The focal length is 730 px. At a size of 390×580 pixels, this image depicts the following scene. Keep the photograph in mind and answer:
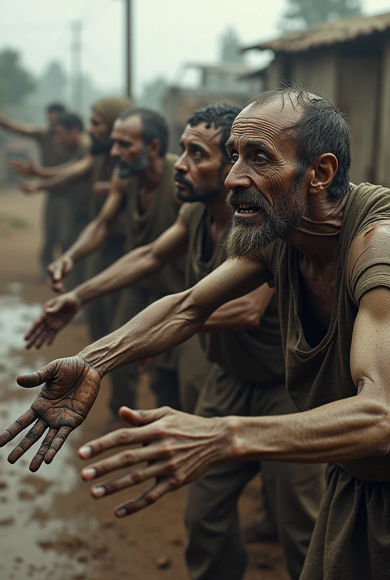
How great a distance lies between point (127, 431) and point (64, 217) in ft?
25.7

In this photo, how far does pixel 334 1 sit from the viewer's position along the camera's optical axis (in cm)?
3925

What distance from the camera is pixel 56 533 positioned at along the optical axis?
3.76 meters

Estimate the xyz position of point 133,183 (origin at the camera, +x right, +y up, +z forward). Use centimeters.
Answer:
(-39, 68, 464)

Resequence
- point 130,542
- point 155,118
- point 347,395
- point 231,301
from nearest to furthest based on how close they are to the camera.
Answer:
point 347,395
point 231,301
point 130,542
point 155,118

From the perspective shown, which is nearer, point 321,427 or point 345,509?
point 321,427

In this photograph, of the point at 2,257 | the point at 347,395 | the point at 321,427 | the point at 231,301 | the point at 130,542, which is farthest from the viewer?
the point at 2,257

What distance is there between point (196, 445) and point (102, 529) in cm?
259

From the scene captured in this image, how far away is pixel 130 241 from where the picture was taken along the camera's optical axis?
4.69 metres

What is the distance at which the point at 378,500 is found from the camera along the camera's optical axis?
2.08 m

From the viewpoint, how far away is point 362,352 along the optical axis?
1.62m

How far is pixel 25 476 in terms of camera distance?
4.40 m

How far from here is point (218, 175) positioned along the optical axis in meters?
3.21

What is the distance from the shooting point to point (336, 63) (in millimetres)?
8133

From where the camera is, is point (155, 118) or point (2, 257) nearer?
point (155, 118)

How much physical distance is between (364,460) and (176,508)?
2265mm

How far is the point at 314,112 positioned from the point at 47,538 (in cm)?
268

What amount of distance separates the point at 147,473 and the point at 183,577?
2.24m

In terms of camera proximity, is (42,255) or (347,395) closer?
(347,395)

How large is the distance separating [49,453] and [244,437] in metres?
0.49

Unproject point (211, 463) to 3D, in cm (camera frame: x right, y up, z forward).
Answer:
(3, -35, 146)

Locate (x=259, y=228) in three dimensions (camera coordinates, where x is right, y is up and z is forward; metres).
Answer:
(0.18, 0.17, 2.02)

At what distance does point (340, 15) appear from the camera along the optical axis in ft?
129
